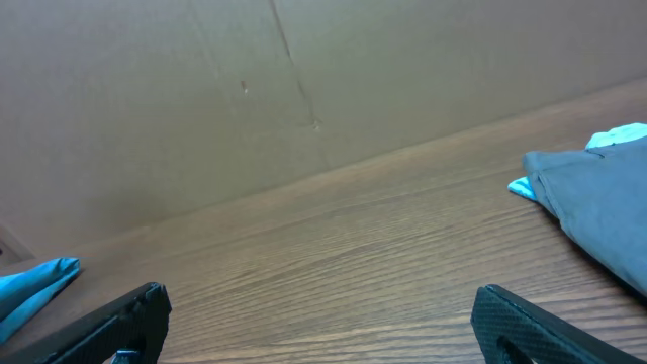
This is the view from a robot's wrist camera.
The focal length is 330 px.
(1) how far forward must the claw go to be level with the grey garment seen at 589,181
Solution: 20.8 cm.
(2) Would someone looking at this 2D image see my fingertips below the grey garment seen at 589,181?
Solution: Yes.
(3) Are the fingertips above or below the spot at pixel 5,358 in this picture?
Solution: Above.
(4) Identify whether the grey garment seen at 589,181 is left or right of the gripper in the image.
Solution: Right.
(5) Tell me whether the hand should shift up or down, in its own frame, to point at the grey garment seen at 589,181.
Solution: Down.
